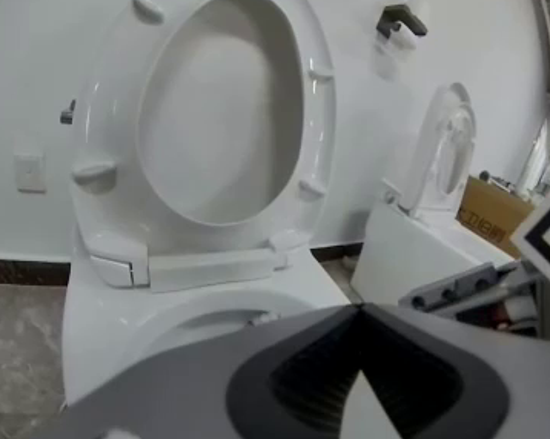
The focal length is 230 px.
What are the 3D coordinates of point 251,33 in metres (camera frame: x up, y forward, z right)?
(0.274, 0.296, -0.054)

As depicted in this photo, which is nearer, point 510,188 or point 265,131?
point 265,131

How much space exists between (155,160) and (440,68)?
3.901ft

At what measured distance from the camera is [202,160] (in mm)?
343

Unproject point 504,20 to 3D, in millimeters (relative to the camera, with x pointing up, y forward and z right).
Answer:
(1345, 688, 1398)

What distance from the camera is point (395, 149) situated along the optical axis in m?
0.92

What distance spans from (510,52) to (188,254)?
2.28 meters

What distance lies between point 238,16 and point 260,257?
1.168ft

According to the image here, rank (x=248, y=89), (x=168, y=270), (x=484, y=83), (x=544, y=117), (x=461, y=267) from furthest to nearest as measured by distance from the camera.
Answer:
1. (x=544, y=117)
2. (x=484, y=83)
3. (x=461, y=267)
4. (x=248, y=89)
5. (x=168, y=270)

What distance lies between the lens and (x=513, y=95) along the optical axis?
114.6cm

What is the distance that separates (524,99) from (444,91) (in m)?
2.16

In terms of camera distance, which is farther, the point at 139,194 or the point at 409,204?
the point at 409,204

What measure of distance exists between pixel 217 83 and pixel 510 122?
2.59m

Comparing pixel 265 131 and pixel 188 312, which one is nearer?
pixel 188 312

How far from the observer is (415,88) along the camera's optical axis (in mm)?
776

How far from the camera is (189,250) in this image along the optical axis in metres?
0.32

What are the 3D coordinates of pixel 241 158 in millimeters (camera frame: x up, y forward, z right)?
(94, 367, -54)

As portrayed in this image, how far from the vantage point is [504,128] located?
130.6 cm

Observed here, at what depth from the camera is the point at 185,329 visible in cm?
36.1

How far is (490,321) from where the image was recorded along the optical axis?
116mm

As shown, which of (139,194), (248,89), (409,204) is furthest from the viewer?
(409,204)

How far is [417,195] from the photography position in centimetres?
64.4

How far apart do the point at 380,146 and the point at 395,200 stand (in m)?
0.29
